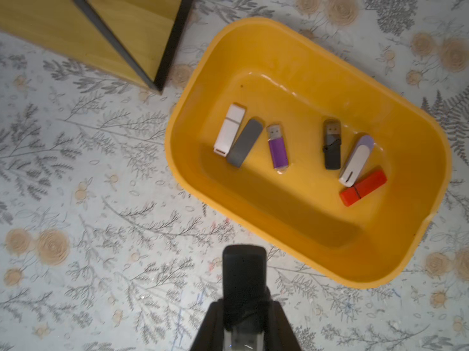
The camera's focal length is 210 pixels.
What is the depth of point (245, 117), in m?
0.256
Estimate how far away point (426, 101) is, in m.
0.262
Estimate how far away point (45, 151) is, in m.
0.255
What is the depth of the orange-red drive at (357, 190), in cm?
24.4
